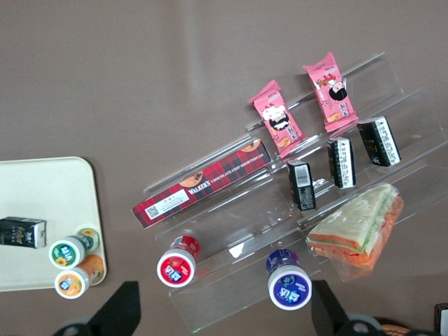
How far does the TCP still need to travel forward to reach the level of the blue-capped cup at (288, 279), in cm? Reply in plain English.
For the fingertips to be even with the blue-capped cup at (288, 279), the arm must advance 20.2 cm.

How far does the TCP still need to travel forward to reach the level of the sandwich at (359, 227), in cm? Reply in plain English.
For the fingertips to be even with the sandwich at (359, 227), the arm must advance 20.1 cm.

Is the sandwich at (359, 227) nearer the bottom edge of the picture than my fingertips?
No.

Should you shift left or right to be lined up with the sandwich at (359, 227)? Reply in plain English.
The lateral correction needed for the sandwich at (359, 227) is to the right.

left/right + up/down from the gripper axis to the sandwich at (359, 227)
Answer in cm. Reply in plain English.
The in-plane displacement from the gripper axis to the sandwich at (359, 227) amounts to 14.6 cm right and 2.7 cm down.

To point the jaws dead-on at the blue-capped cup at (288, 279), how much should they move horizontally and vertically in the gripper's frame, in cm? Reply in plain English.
In the gripper's frame, pointing the fingers straight at the blue-capped cup at (288, 279) calls for a shift of 6.1 cm right and 9.4 cm down.

